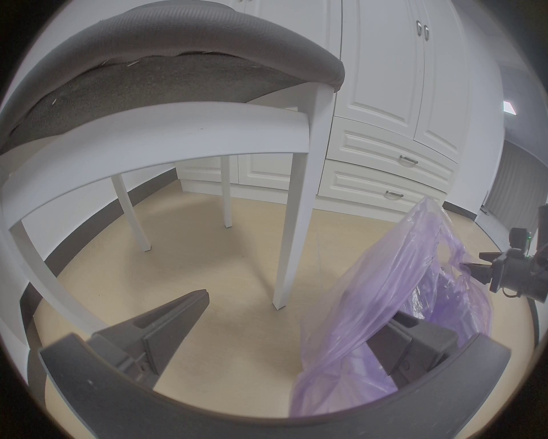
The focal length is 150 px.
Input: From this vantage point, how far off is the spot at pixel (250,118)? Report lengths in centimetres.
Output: Estimated at 9.6 cm.
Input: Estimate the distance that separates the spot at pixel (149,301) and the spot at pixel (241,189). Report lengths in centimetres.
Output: Estimated: 63.5 cm.
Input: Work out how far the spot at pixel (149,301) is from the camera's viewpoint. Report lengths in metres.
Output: The camera is 0.294 m from the spot at pixel (149,301).
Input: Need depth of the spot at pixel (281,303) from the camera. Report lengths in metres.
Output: Its depth is about 0.316 m.
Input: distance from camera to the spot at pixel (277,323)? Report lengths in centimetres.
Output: Roughly 30.7 cm from the viewpoint.
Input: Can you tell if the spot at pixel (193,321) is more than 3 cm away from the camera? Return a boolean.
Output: True
